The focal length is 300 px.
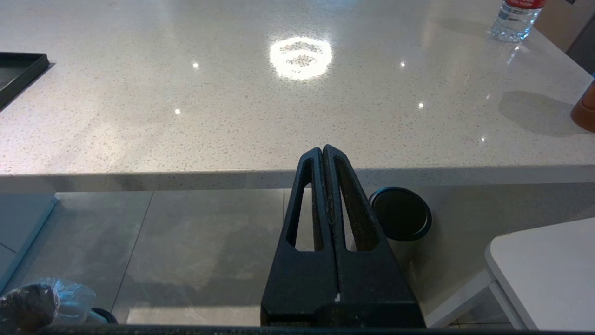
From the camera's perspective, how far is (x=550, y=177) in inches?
14.79

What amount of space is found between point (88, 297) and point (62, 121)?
2.108 ft

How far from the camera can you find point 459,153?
372 millimetres

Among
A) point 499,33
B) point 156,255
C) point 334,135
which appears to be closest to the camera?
point 334,135

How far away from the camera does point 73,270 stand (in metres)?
1.090

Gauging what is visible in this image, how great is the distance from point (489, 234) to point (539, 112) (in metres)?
0.362

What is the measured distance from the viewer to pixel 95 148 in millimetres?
379

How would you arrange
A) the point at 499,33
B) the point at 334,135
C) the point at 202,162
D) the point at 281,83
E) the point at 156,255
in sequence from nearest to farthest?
1. the point at 202,162
2. the point at 334,135
3. the point at 281,83
4. the point at 499,33
5. the point at 156,255

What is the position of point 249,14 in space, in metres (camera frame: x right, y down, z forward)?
(-0.104, -0.336, 0.638)

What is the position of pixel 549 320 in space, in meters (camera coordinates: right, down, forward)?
(0.300, 0.179, 0.348)

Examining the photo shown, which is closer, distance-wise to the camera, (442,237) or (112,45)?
(112,45)

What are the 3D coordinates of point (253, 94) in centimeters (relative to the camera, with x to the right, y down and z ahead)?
(-6.8, -11.5, 45.2)

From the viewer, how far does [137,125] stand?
1.333ft

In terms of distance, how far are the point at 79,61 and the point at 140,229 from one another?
0.845m

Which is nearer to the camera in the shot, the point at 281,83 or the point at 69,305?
the point at 281,83

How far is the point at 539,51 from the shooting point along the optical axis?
1.748 ft

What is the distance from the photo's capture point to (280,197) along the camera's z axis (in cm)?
129.5

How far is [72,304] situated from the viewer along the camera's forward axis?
2.539 feet

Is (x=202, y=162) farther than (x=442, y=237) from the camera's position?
No

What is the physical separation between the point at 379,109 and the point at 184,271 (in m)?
0.967

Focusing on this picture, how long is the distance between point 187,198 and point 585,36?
2.406 m

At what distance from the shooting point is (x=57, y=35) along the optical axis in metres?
0.575

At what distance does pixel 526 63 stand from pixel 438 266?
0.641m
